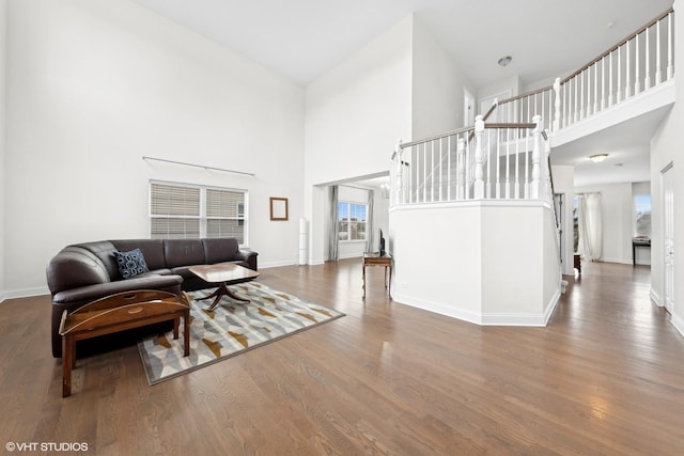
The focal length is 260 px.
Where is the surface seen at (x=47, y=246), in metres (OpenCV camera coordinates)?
(-4.74, 0.29, 4.12)

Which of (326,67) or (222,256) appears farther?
(326,67)

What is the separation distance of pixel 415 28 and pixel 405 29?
191 millimetres

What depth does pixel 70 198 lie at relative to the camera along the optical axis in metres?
4.28

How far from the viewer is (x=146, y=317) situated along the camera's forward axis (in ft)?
6.72

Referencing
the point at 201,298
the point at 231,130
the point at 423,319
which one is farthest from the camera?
the point at 231,130

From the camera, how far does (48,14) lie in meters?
4.12

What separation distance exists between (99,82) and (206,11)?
242 centimetres

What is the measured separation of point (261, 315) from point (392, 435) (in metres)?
2.23

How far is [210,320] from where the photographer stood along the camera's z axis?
3014mm

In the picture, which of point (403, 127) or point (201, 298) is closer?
point (201, 298)

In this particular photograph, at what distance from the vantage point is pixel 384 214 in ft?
33.4

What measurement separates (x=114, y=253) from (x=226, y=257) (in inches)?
71.1

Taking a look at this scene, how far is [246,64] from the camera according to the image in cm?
640

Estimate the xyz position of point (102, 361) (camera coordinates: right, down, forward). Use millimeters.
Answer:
(-1990, 1108, 2121)

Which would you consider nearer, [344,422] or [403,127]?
[344,422]

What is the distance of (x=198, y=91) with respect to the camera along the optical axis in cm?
564

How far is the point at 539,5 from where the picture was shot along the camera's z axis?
489 cm

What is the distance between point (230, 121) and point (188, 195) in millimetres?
2047

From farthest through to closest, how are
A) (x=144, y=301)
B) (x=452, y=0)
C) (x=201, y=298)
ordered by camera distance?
(x=452, y=0)
(x=201, y=298)
(x=144, y=301)

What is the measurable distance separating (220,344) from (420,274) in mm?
2577

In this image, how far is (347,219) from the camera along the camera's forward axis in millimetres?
9086

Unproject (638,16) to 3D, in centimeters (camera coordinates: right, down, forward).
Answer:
(576, -411, 496)
